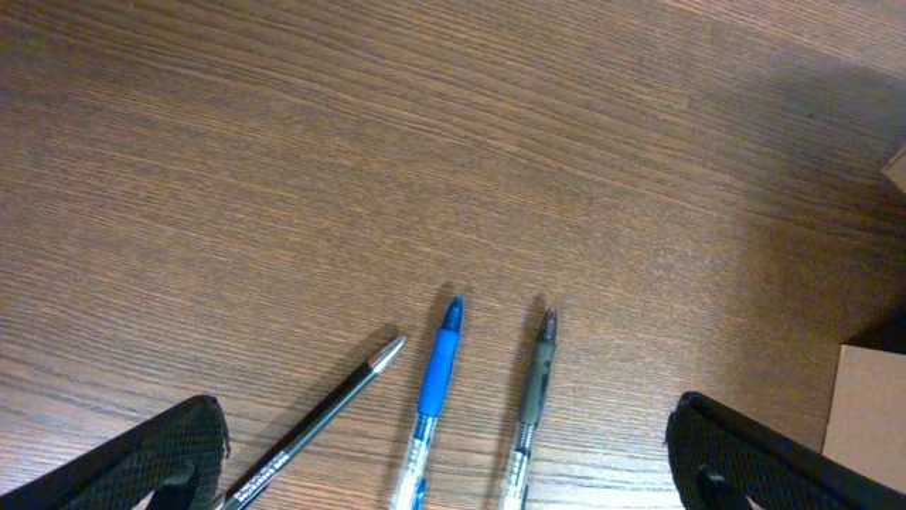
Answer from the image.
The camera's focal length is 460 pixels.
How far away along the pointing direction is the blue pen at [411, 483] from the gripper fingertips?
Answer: 0.077 m
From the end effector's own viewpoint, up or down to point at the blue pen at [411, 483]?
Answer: Down
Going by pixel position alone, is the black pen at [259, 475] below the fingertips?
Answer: Yes
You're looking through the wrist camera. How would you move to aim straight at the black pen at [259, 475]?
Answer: Left: 0.087 m; down: 0.108 m
